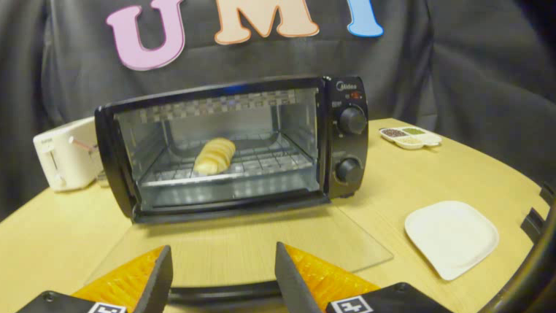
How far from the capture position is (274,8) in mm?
631

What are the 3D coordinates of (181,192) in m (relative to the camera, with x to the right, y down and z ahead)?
(-0.136, 0.061, 0.317)

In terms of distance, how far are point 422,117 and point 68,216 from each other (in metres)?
1.26

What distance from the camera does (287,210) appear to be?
1.106 ft

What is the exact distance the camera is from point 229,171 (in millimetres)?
336

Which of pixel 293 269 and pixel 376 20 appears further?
pixel 376 20

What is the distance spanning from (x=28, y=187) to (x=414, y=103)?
1.61 metres

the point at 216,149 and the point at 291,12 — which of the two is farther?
the point at 291,12

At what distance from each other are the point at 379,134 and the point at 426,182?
32.3 centimetres

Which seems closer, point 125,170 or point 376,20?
point 125,170

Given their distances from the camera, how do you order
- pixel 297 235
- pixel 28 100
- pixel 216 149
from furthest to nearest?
1. pixel 28 100
2. pixel 216 149
3. pixel 297 235

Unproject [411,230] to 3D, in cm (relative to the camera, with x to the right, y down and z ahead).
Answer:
(17.7, 10.5, 25.9)

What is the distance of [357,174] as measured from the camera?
31.8 cm

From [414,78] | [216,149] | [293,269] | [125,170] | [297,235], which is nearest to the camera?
[293,269]

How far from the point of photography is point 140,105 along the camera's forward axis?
225 millimetres

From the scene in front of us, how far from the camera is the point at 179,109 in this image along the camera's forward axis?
0.25 meters

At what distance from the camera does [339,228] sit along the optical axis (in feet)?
0.97

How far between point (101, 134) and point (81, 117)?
677 millimetres

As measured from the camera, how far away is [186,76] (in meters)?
0.67

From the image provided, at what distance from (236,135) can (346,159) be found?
0.822ft

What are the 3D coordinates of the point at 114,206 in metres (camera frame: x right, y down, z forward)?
(-0.284, 0.105, 0.345)

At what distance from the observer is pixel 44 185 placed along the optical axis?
22.86 inches

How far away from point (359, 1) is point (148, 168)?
924 millimetres
